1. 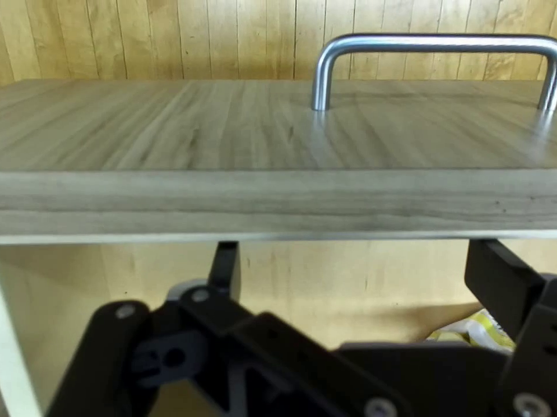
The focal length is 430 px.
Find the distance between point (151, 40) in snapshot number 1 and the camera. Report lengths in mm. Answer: 871
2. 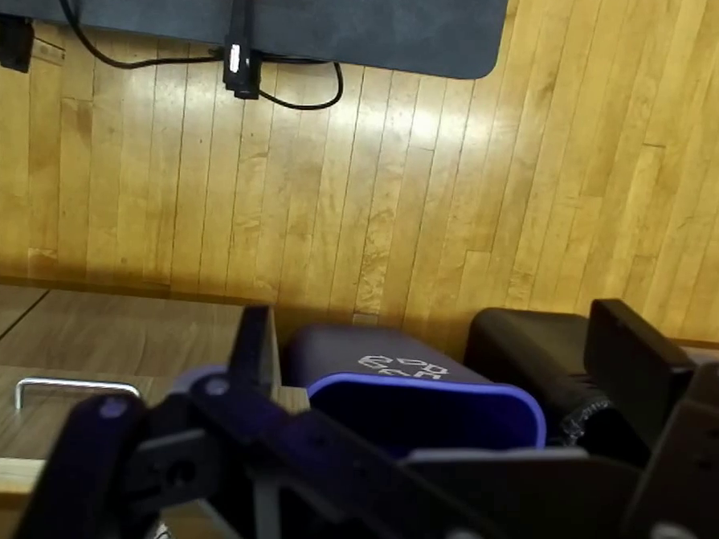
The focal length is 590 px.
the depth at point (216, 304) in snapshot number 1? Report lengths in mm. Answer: 111
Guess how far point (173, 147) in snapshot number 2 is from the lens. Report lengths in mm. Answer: 1187
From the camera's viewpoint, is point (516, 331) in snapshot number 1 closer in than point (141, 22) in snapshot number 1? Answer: yes
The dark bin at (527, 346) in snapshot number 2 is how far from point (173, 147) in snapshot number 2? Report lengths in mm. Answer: 807
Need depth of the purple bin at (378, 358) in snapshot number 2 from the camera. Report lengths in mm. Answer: 1018
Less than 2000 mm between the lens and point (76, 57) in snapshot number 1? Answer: yes
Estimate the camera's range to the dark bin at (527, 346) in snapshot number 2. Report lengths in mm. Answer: 1148
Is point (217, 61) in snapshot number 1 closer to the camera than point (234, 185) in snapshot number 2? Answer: yes
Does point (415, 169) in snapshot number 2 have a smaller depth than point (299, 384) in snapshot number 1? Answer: no
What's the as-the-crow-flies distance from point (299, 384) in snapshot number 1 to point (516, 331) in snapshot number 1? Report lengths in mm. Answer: 88
